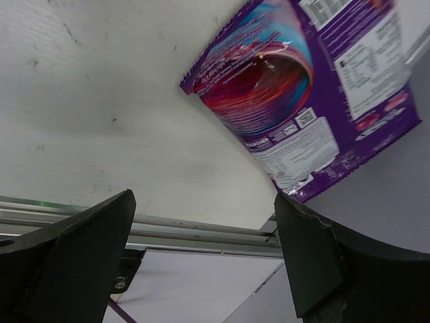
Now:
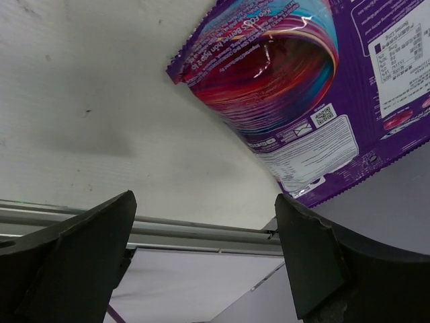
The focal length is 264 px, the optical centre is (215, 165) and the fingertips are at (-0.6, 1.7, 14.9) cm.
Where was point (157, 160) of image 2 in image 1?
[168, 162]
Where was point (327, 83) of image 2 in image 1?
[306, 92]
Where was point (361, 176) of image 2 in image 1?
[343, 173]
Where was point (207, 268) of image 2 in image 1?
[210, 270]
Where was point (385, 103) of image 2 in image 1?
[355, 108]
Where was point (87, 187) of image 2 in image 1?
[107, 188]
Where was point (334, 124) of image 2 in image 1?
[315, 124]
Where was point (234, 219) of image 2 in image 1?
[234, 218]
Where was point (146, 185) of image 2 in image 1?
[158, 186]
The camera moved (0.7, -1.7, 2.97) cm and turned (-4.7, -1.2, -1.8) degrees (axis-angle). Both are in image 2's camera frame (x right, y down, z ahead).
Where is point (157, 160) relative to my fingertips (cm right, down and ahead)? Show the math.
Match in image 1: (168, 162)
Lens distortion: small
Without the rotation = (168, 162) rotated by (4.7, 1.2, 1.8) degrees = (174, 139)
Parallax in y = 139 − 160 = -21 px
Pixels from centre = 139 − 165 = -26 px
Depth = (focal length × move down − pixels from centre × move ahead) ÷ parallax = (264 × (-1.7) − (-26) × 2.97) ÷ (-21) = (-448.8 − (-77.22)) ÷ (-21) = -371.58 ÷ (-21) = 17.7 cm
Right of the camera = (x − centre x) × depth ÷ focal length = (157 − 215) × 17.7 ÷ 264 = -3.9 cm
Down from the camera = (y − centre y) × depth ÷ focal length = (160 − 165) × 17.7 ÷ 264 = -0.3 cm
From the fingertips = (right, down, depth) − fingertips = (-3.9, -0.3, 17.7) − (-0.6, 1.7, 14.9) = (-3.3, -2.0, 2.8) cm
Between the fingers? no
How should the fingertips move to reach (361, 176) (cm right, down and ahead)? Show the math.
Match in image 1: (343, 173)
Lens distortion: small
Without the rotation = (343, 173) rotated by (4.7, 1.2, 1.8) degrees = (350, 155)
Parallax in y = 155 − 176 = -21 px
Pixels from centre = 155 − 165 = -10 px
Depth = (focal length × move down − pixels from centre × move ahead) ÷ parallax = (264 × (-1.7) − (-10) × 2.97) ÷ (-21) = (-448.8 − (-29.7)) ÷ (-21) = -419.1 ÷ (-21) = 20.0 cm
Right of the camera ≈ 11.2 cm
Down from the camera ≈ 0.9 cm
From the fingertips = (right, down, depth) − fingertips = (11.2, 0.9, 20.0) − (-0.6, 1.7, 14.9) = (11.8, -0.8, 5.1) cm
Between the fingers? no
